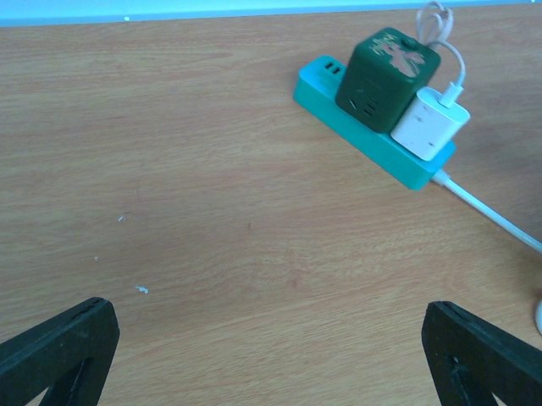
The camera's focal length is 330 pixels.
Query: Which horizontal direction does the turquoise socket strip at column 318, row 80 take toward the white plug at column 428, row 124 in this image, right or left?
Result: Right
Query: Is moving the gripper left a move toward the dark green cube plug at column 390, row 65? (Y/N)
Result: N
Query: In which vertical direction, as seen in the image, should the gripper move to get closer to the dark green cube plug at column 390, row 65?
Result: Up
